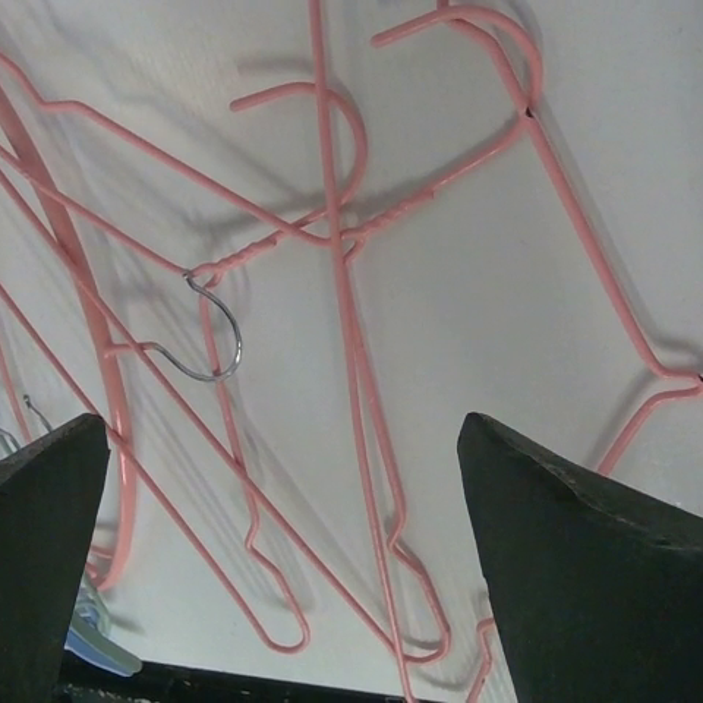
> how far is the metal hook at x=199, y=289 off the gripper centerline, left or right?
For the metal hook at x=199, y=289: 0.041 meters to the left.
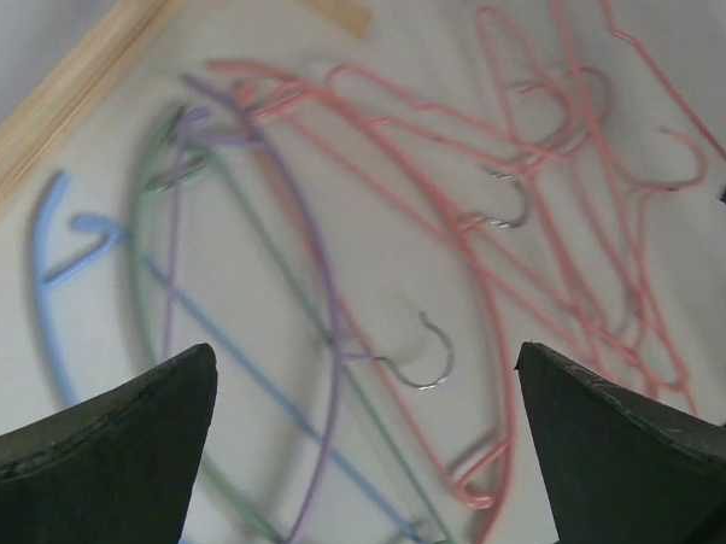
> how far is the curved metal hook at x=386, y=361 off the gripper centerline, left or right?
For the curved metal hook at x=386, y=361: 0.012 meters to the right.
